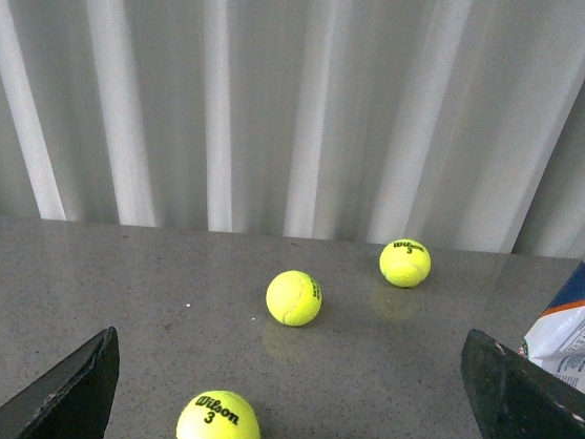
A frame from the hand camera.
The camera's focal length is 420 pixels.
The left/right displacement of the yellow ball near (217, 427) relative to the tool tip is 3.2 centimetres to the left.
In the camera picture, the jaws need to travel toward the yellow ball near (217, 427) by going down.
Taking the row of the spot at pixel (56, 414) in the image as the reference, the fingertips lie above it.
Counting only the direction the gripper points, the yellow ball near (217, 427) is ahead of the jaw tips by 13.6 centimetres.
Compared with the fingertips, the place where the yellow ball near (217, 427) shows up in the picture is lower.
